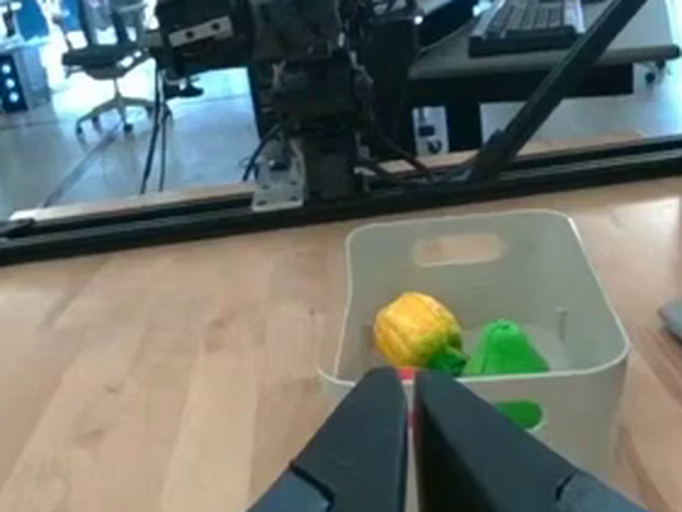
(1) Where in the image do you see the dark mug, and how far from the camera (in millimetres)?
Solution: Not in the image
